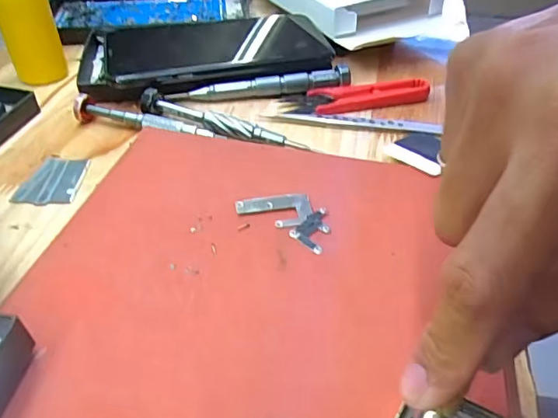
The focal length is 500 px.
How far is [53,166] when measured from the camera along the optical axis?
0.931ft

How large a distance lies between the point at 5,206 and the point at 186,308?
0.408 feet

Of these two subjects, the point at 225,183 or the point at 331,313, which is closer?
the point at 331,313

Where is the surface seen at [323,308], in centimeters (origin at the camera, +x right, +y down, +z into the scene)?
(1.8, 4.1, 20.5)

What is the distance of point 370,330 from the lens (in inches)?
7.77

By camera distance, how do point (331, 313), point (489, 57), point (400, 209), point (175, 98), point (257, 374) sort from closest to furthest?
point (489, 57) < point (257, 374) < point (331, 313) < point (400, 209) < point (175, 98)

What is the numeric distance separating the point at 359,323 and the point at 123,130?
0.197 m

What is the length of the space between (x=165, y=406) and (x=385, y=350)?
3.22 inches

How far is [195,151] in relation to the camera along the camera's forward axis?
11.28 inches

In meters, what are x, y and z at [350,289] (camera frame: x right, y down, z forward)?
(0.030, 0.034, 0.212)

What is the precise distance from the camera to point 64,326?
0.196m

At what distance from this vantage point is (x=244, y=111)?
339mm

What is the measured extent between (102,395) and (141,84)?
208mm

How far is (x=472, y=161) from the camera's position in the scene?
14.3 cm

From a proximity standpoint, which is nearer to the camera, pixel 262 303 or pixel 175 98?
pixel 262 303

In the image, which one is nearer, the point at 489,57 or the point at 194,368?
the point at 489,57

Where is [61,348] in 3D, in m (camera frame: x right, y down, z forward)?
(-0.082, 0.052, 0.189)

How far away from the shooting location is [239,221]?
244 millimetres

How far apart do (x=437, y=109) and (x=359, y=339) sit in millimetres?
204

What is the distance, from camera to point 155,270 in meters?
0.219

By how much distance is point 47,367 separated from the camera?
0.183 meters

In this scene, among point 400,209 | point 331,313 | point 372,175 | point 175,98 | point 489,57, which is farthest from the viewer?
point 175,98

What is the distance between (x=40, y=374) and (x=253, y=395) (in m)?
0.077
